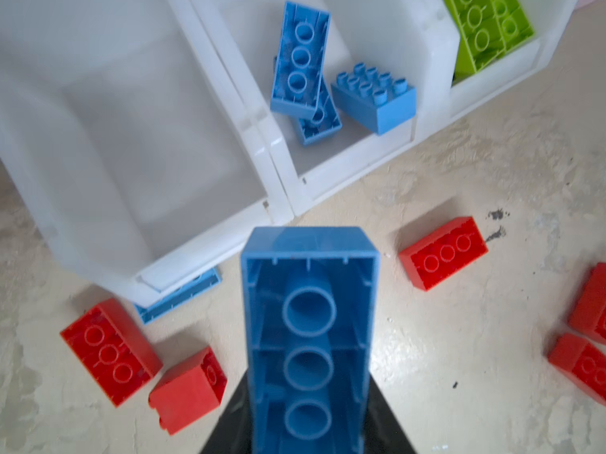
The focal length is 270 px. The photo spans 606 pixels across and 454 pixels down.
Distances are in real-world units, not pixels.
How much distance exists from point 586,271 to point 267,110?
32.8 centimetres

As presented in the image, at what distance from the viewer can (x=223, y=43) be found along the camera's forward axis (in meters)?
0.147

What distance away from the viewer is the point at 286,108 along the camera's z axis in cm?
18.4

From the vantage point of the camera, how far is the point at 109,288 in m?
0.164

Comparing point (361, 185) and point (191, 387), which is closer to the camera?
point (191, 387)

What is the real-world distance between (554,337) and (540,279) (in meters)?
0.053

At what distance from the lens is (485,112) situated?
24.8cm

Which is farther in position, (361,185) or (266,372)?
(361,185)

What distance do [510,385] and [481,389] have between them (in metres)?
0.029

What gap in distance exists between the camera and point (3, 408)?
208 mm

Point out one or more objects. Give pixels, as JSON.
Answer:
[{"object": "blue brick", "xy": [309, 345]}]

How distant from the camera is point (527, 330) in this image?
0.824 feet

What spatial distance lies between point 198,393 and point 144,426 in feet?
0.230

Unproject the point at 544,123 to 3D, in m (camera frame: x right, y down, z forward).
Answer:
(0.231, -0.092, 0.254)

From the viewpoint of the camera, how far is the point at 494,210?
248 mm

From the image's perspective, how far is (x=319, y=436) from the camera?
0.252 ft

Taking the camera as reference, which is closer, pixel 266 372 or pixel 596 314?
pixel 266 372

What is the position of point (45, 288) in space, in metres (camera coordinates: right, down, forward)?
(-0.198, 0.044, 0.211)
